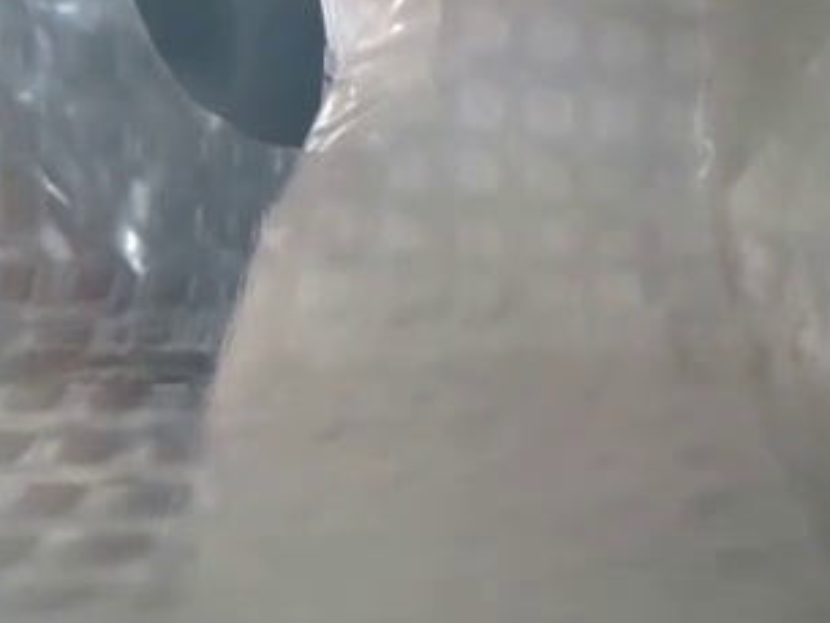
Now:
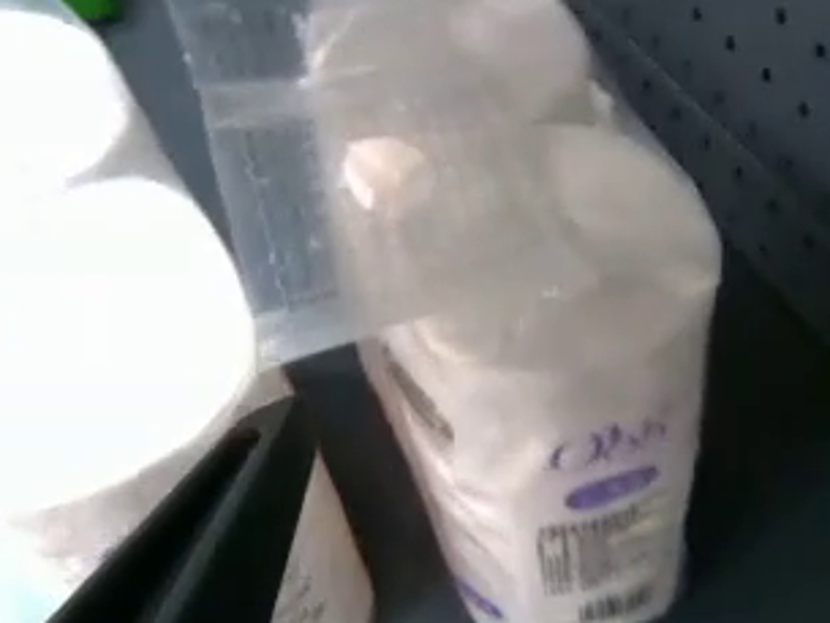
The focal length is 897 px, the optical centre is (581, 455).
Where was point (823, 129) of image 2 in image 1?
out of view
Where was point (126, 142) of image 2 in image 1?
out of view
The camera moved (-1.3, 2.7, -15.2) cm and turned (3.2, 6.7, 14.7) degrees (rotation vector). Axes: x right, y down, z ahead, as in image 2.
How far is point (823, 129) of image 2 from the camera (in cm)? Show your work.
In image 1: out of view, so can't triangulate
Depth by eye: about 34.6 cm
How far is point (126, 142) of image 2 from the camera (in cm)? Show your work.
In image 1: out of view, so can't triangulate
Depth by eye: about 21.0 cm
